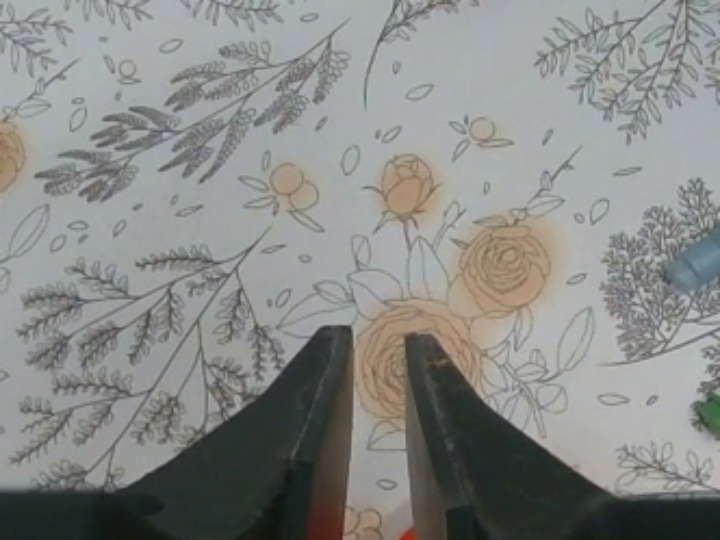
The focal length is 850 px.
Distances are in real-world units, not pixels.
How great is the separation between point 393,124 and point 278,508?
208mm

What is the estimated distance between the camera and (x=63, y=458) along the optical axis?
0.274m

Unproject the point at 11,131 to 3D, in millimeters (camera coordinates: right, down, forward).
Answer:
(-117, -47, 288)

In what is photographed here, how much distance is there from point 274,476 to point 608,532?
5.5cm

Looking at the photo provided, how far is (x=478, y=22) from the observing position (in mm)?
270

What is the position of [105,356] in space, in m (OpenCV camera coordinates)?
(-0.081, 0.028, 0.275)

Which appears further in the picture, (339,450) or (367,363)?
(367,363)

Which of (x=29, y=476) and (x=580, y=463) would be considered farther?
(x=29, y=476)

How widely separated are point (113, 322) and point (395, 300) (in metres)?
0.091

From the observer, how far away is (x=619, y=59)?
26.2 centimetres

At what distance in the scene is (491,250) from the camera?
26.2 cm

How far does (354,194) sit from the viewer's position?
270mm

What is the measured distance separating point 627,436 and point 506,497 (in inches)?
7.37

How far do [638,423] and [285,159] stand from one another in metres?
0.136

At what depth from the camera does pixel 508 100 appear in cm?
26.6

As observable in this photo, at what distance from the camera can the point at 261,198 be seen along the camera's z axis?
10.77 inches

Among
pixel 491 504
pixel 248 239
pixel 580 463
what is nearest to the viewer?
pixel 491 504

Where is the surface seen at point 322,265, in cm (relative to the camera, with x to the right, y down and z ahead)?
(-1.2, -0.1, 26.9)

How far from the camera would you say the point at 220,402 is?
0.268m

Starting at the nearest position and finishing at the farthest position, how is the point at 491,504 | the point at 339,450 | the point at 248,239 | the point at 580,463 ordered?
1. the point at 491,504
2. the point at 339,450
3. the point at 580,463
4. the point at 248,239

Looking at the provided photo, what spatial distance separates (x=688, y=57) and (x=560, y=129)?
46 mm

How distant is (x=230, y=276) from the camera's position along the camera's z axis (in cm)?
27.2

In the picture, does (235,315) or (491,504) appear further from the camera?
(235,315)
